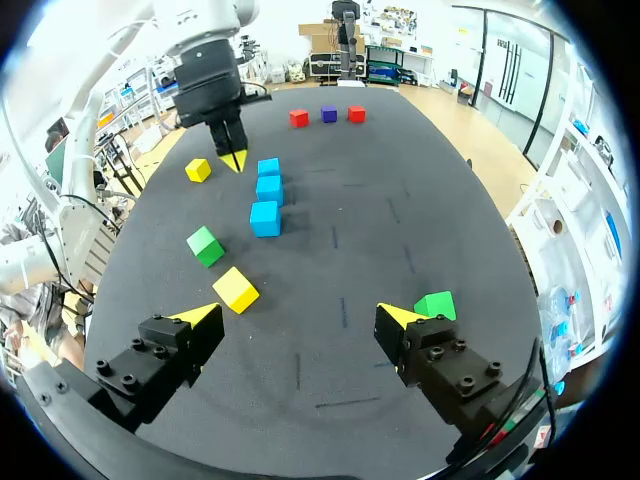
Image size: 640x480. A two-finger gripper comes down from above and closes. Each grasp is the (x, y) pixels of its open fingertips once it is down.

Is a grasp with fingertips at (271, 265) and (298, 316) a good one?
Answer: No

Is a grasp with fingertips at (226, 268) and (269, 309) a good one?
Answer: Yes

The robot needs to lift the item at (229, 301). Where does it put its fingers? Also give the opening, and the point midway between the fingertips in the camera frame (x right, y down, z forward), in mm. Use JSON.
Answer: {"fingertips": [[208, 313], [272, 272]], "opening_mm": 82, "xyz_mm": [-68, 63, 204]}

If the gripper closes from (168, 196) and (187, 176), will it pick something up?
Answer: No

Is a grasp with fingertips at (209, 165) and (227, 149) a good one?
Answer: No

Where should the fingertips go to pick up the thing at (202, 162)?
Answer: [[180, 186], [220, 161]]

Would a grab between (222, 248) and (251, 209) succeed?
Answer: No

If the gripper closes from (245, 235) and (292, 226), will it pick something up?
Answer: Yes

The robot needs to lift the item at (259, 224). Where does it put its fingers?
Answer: [[247, 224], [289, 222]]

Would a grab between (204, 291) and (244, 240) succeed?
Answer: No

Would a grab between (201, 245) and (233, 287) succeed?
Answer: No

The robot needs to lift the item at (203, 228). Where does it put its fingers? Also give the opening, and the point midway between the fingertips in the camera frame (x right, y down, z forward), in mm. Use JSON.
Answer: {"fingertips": [[189, 257], [230, 244]], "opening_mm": 58, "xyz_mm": [-117, 23, 236]}

